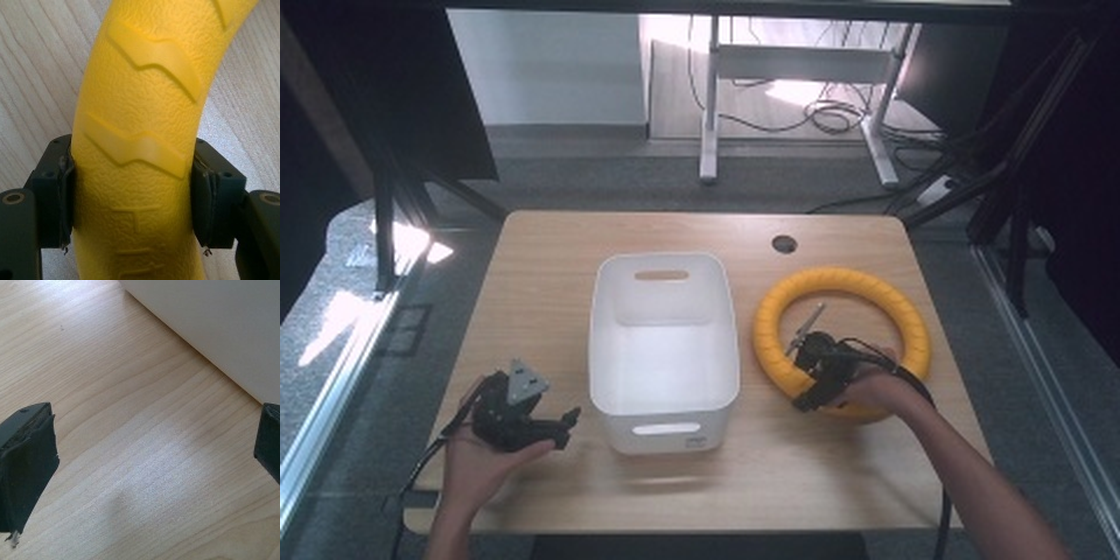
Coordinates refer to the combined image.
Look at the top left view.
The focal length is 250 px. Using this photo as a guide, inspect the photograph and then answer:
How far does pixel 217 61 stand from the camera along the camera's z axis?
68mm

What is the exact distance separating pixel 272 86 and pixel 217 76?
0.02 metres

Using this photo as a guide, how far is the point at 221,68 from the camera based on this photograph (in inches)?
4.51

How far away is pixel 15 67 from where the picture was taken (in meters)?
0.10

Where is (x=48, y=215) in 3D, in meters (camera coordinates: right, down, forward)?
(-0.025, 0.021, 0.068)

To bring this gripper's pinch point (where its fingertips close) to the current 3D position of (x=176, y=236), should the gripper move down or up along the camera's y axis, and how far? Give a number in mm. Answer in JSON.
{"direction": "down", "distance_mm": 18}

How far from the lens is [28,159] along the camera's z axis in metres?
0.11

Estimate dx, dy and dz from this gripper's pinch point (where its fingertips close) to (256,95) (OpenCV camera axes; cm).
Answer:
(5.7, -2.6, 0.5)

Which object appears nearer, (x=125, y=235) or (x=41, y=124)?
(x=125, y=235)

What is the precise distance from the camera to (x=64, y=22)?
10.6 centimetres

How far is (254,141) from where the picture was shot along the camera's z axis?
119 millimetres

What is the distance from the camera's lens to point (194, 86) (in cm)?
6.4

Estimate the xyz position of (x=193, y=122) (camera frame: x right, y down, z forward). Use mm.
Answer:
(13, -5, 66)

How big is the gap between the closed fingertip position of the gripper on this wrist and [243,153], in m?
0.05

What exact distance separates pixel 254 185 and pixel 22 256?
0.341 ft

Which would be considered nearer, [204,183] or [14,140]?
[204,183]

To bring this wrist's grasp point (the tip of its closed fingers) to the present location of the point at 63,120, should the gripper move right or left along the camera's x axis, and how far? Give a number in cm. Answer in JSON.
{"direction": "left", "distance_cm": 2.7}

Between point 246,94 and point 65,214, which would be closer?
point 65,214

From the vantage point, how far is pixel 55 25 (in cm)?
10.5

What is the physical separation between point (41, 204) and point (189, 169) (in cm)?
4.2

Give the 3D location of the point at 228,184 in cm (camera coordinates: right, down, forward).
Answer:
(2.3, 1.2, 7.1)

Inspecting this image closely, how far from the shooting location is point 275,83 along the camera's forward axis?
0.12 metres

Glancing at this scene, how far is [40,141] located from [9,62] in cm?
3.7

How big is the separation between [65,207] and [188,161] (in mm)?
35

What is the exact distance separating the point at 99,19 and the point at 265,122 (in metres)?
0.09
